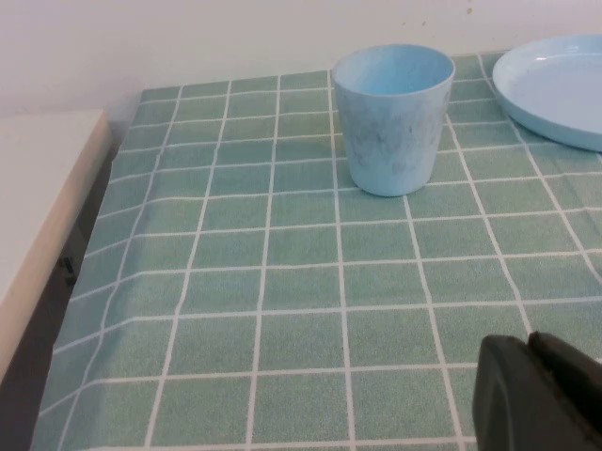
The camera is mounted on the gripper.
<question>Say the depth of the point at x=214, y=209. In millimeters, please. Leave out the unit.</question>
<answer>434</answer>
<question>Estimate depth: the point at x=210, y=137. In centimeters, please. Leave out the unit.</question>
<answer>52.7</answer>
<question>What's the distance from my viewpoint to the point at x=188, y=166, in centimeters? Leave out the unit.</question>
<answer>49.2</answer>
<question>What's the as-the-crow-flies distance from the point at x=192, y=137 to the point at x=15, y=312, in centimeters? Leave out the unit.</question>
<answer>21.8</answer>
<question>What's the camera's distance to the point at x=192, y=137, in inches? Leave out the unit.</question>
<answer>20.9</answer>
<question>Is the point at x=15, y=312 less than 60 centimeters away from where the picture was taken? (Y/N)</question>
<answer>Y.</answer>
